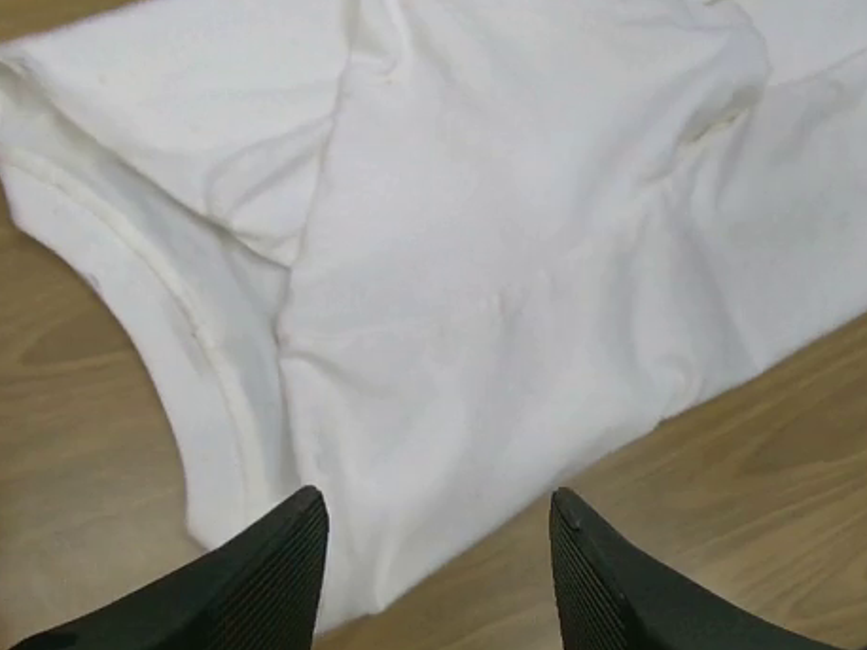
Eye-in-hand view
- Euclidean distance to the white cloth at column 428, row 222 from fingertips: 185 millimeters
